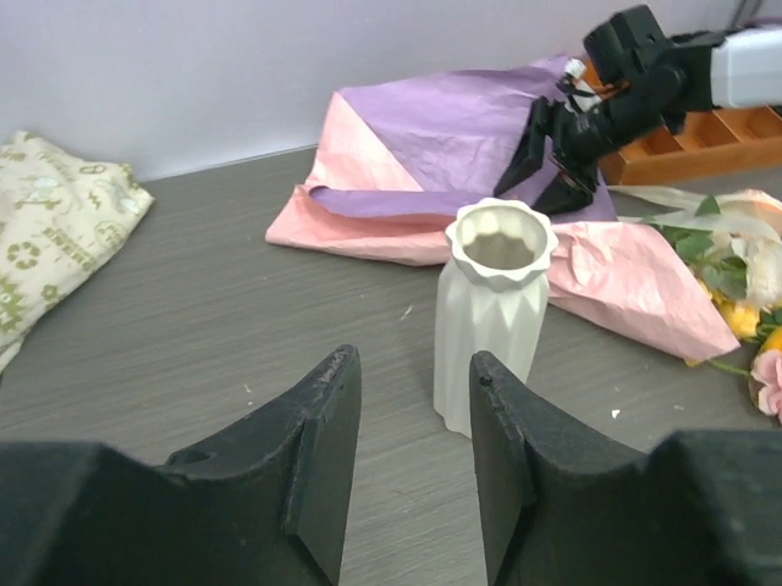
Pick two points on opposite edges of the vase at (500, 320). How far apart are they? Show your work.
True span ≈ 7.3 cm
Endpoints: (436, 311), (540, 326)
Apparent span = √((540 - 436)² + (326 - 311)²) = 105 px
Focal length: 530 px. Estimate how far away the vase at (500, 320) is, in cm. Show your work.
Depth = focal length × true span / apparent span = 530 × 7.3 / 105 = 36.8 cm
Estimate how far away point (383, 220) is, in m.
0.622
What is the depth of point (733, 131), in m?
0.713
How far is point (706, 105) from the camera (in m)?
0.458
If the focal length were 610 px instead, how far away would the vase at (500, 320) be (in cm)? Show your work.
Depth = focal length × true span / apparent span = 610 × 7.3 / 105 = 42.4 cm
